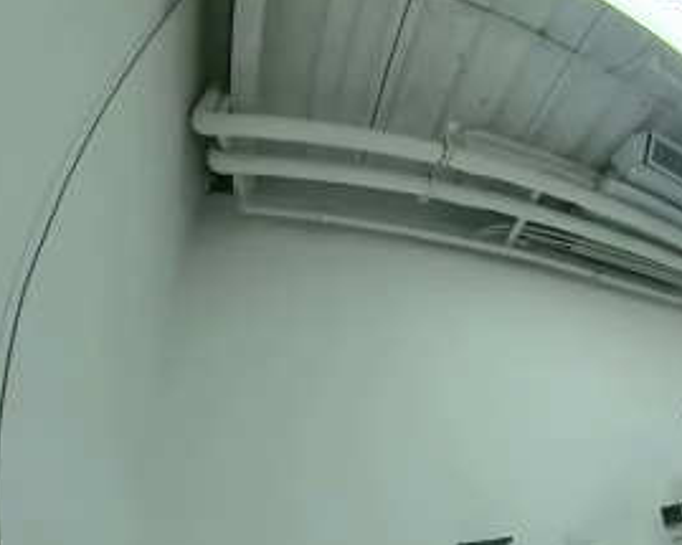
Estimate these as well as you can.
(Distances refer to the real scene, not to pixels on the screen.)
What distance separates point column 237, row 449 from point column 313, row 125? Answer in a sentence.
distance from point column 237, row 449 to point column 313, row 125 is roughly 1198 mm
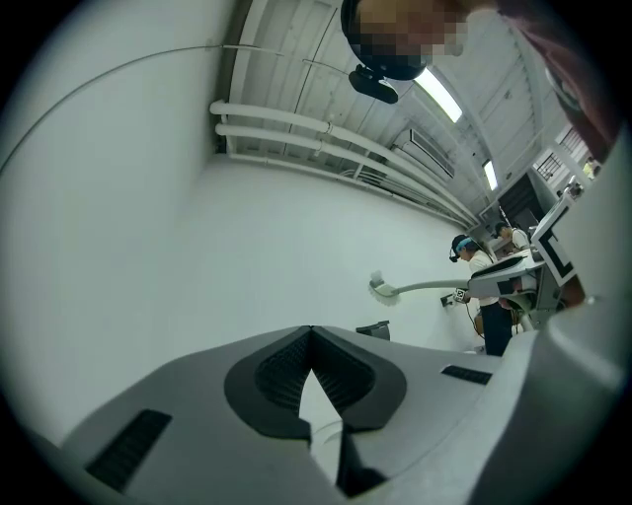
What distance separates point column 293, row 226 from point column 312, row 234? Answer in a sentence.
distance from point column 293, row 226 to point column 312, row 234 is roughly 143 mm
